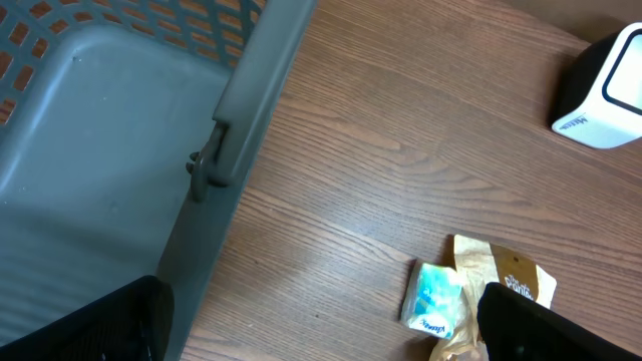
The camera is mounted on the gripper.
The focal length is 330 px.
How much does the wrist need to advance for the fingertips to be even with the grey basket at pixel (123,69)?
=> About 0.325 metres, forward only.
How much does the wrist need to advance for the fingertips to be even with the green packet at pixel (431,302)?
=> About 0.186 metres, forward only.
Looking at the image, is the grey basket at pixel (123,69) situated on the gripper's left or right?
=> Left.
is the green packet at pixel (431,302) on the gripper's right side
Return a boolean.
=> true
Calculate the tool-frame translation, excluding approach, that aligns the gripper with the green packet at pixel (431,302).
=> It's 0.118 metres to the right and 0.198 metres down.
